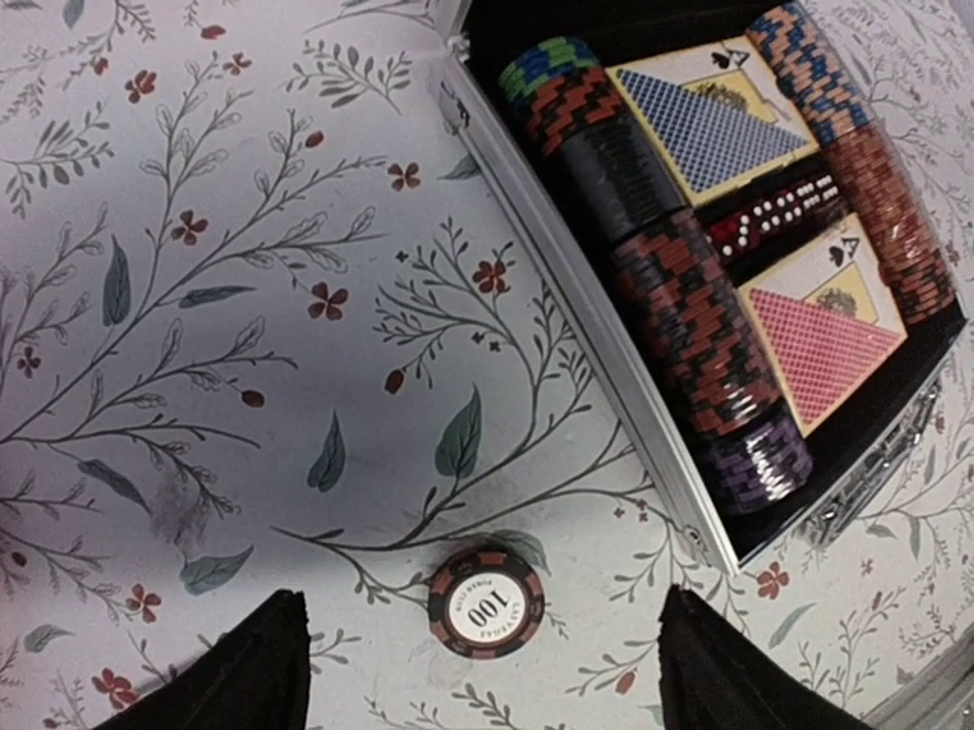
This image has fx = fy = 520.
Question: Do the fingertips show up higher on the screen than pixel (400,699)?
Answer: Yes.

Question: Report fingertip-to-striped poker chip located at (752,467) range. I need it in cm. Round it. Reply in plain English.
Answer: From the end effector fingertips to the striped poker chip located at (752,467) it is 10 cm.

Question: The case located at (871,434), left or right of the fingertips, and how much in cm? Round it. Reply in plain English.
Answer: To line the gripper up with the case, it needs to move 15 cm right.

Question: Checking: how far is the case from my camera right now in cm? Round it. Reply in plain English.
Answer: From the look of it, the case is 17 cm from the camera.

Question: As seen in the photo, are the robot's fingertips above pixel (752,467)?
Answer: No.

